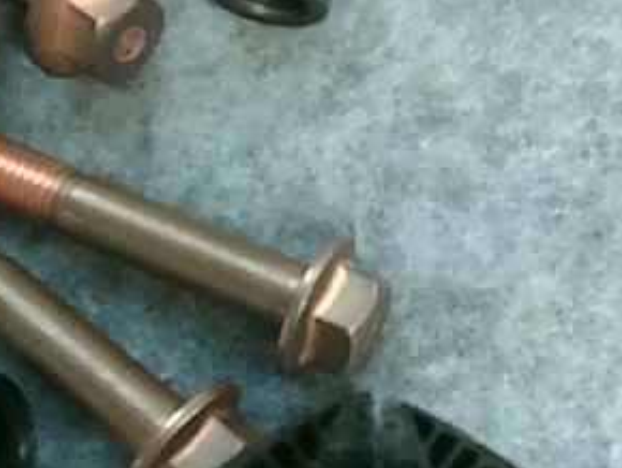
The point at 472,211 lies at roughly 0.138 m from the camera.
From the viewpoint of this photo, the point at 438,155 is 0.140 m away.
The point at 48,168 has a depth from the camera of 0.138 m.
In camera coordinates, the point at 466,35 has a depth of 0.142 m.
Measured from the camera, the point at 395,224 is 0.139 m away.
